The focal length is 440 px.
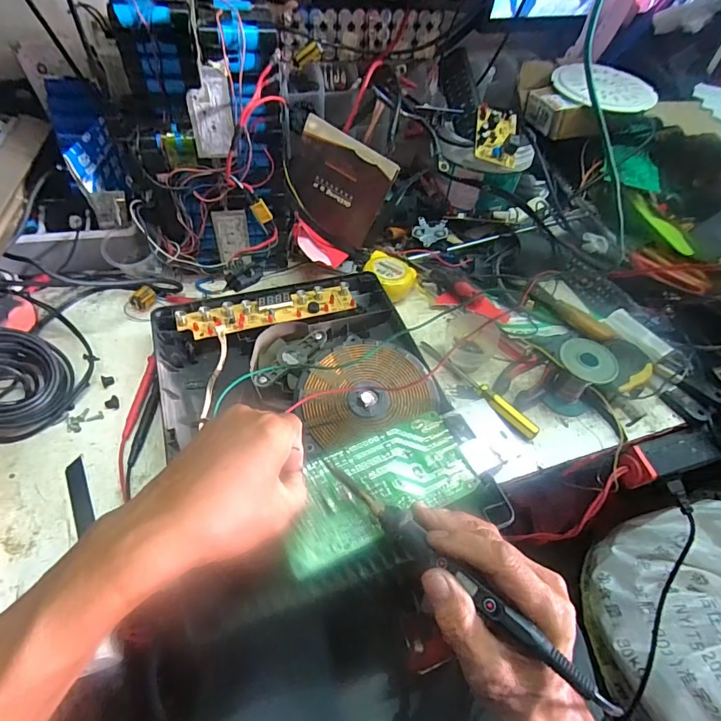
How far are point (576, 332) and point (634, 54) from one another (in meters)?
0.47

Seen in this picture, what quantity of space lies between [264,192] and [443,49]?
0.36 metres

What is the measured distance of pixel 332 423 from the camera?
428 millimetres

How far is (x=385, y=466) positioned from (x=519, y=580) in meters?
0.14

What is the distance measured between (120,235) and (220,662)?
0.70m

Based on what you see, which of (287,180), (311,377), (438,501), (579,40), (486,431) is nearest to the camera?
(438,501)

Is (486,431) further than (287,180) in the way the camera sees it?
No

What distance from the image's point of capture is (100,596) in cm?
21.8

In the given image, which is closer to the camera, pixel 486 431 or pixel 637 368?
pixel 486 431

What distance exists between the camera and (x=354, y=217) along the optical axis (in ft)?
1.99

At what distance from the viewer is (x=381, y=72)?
57.7 centimetres

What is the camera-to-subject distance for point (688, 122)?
1.928 ft

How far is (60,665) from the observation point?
21.0 centimetres

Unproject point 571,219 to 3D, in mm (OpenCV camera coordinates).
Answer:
(313, -208, 649)

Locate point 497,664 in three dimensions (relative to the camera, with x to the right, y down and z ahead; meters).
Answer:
(0.084, 0.185, 0.268)

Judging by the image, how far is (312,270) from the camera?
0.62 metres

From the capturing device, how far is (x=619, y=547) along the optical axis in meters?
0.57

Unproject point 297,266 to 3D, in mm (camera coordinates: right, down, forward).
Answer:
(-89, -132, 619)

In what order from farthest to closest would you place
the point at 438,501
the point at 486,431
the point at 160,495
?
the point at 486,431
the point at 438,501
the point at 160,495

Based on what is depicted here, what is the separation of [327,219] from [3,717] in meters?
0.56

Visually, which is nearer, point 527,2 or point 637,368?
point 637,368

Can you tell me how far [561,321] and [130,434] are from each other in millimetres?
530

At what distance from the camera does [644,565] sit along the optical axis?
540mm
